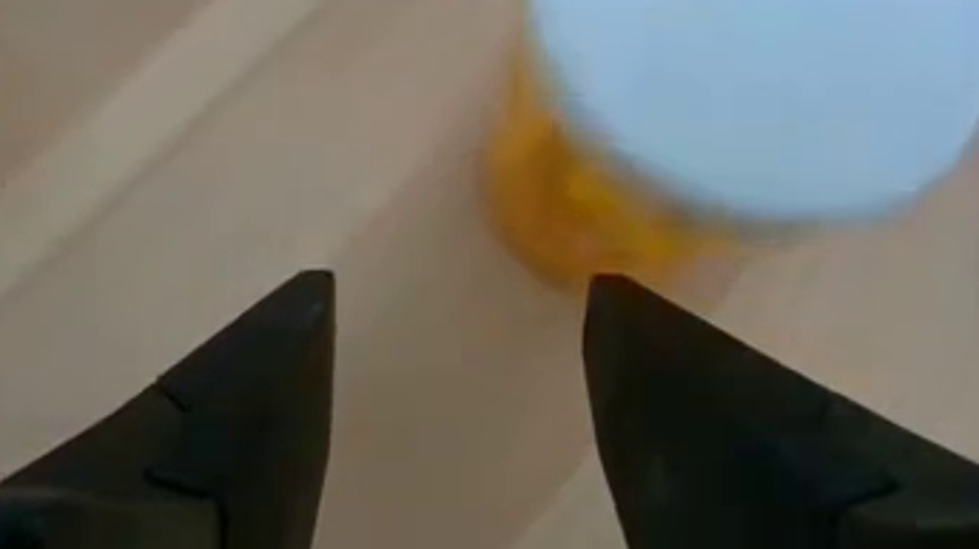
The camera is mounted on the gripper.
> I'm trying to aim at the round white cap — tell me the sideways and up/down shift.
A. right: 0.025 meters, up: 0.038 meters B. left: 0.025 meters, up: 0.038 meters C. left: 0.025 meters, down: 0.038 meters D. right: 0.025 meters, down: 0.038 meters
A.
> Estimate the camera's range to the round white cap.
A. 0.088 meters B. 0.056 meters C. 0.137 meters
A.
